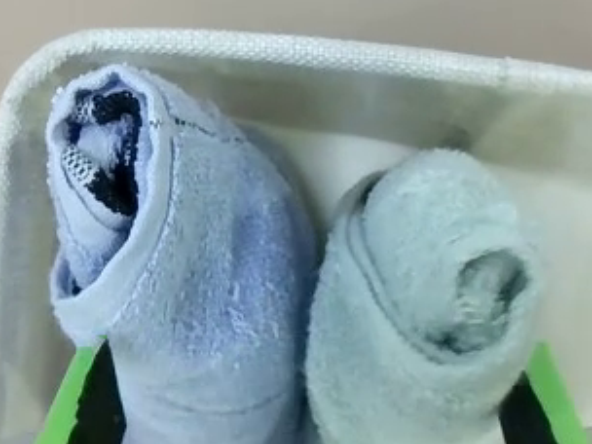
[INFO] the spot at pixel (145, 234) camera range: 138 millimeters
[INFO] the spot at pixel (36, 135)/the light blue cone-folded towel at (182, 308) farther from lens: the spot at pixel (36, 135)
[INFO] farthest of the spot at pixel (254, 63) and the spot at pixel (536, 185): the spot at pixel (536, 185)
[INFO] depth reading for the spot at pixel (487, 147): 268 millimeters
[INFO] distance from the spot at pixel (145, 234) to the spot at pixel (36, 135): 82 millimeters
[INFO] front-most of the spot at pixel (131, 244), the spot at pixel (413, 145): the spot at pixel (131, 244)
